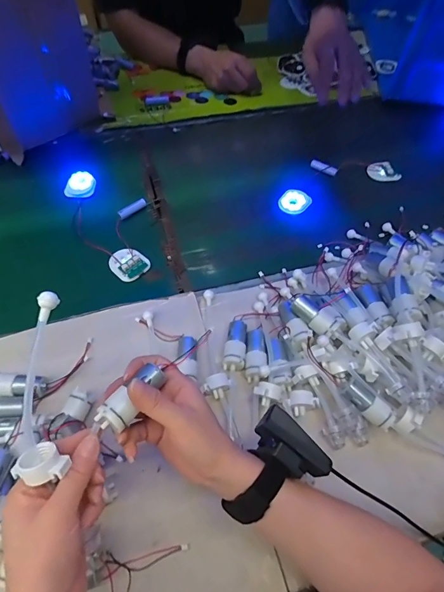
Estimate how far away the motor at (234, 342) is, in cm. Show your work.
Opposite edges: (237, 319), (233, 371)
Actual size ≈ 6.4 cm
Size in pixels = √((237 - 233)² + (371 - 319)²) = 52 px
Focal length ≈ 370 px
Depth = focal length · actual size / size in pixels = 370 · 6.4 / 52 = 45.5 cm
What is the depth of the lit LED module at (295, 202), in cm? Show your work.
Opposite edges: (277, 202), (312, 202)
Actual size ≈ 5.8 cm
Size in pixels = 312 - 277 = 35 px
Depth = focal length · actual size / size in pixels = 370 · 5.8 / 35 = 61.3 cm
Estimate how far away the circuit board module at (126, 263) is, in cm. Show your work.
Opposite edges: (117, 250), (140, 277)
Actual size ≈ 5.2 cm
Size in pixels = √((140 - 117)² + (277 - 250)²) = 35 px
Depth = focal length · actual size / size in pixels = 370 · 5.2 / 35 = 55.0 cm
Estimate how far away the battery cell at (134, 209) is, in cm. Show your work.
Opposite edges: (119, 217), (146, 201)
Actual size ≈ 5.1 cm
Size in pixels = √((146 - 119)² + (217 - 201)²) = 31 px
Depth = focal length · actual size / size in pixels = 370 · 5.1 / 31 = 60.9 cm
